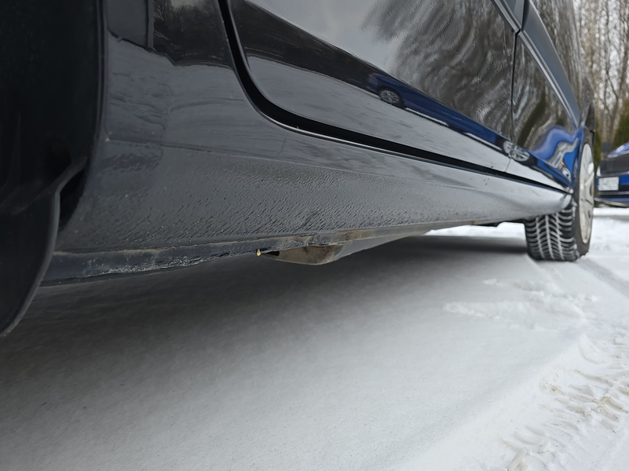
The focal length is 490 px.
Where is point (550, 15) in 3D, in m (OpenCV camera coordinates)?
(0.79, -0.74, 1.61)

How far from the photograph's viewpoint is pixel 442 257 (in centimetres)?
244

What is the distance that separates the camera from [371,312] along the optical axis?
145 centimetres

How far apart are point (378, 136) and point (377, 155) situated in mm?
30

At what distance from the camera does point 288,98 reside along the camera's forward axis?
56 cm

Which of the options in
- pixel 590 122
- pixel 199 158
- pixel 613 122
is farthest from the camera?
pixel 613 122

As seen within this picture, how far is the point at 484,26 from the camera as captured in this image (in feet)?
3.42

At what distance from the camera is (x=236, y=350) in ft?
3.64

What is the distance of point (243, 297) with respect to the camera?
60.3 inches

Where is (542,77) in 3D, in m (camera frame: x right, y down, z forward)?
(0.73, -0.51, 1.55)

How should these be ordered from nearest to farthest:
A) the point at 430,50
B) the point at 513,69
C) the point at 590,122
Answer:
the point at 430,50, the point at 513,69, the point at 590,122

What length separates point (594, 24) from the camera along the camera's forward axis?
1176 cm

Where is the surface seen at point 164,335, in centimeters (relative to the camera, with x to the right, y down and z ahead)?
(-36, 24, 117)

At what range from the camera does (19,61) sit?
0.42 meters

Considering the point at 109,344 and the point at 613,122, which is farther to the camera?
the point at 613,122

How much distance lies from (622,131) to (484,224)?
9.06 meters

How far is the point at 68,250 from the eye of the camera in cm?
44

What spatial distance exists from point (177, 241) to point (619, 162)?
17.9ft

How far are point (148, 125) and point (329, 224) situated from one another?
1.23 feet

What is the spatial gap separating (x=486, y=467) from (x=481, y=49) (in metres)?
0.81

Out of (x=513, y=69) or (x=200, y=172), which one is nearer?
(x=200, y=172)

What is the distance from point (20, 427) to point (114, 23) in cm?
68

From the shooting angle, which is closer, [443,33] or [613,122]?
[443,33]
